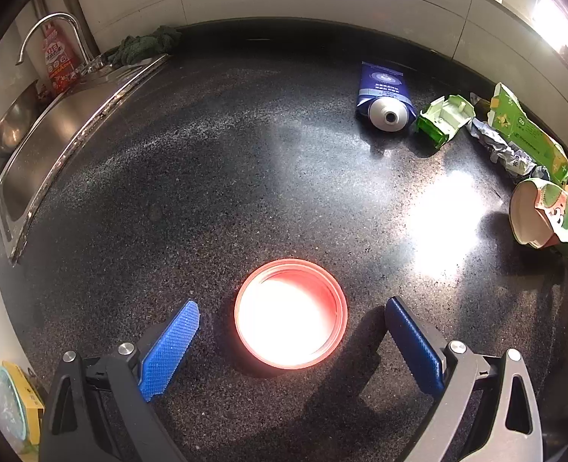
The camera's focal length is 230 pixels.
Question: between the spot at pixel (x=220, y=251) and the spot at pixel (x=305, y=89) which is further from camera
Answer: spot at pixel (x=305, y=89)

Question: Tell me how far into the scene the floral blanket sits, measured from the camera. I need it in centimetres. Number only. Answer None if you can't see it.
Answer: None

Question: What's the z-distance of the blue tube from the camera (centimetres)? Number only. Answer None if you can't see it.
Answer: 17.7

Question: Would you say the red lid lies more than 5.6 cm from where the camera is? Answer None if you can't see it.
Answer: Yes.

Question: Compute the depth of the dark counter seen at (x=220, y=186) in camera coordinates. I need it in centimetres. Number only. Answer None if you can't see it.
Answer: 14.9

